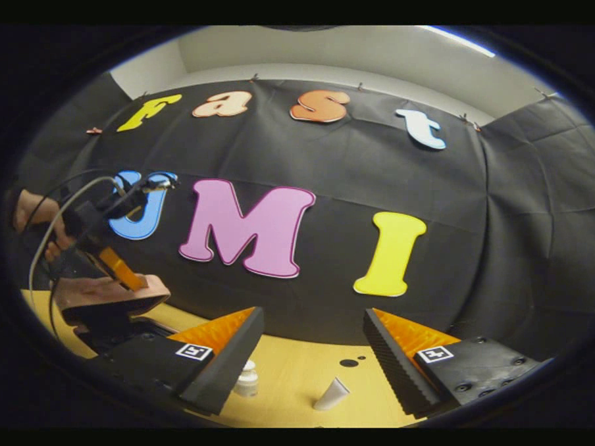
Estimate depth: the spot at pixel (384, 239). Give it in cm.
53

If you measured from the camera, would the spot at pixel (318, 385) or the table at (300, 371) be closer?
spot at pixel (318, 385)

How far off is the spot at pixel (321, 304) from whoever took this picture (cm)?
55

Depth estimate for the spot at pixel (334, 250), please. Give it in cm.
55

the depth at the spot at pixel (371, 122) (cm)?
56

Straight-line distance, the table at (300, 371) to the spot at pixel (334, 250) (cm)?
41

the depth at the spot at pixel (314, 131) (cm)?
57

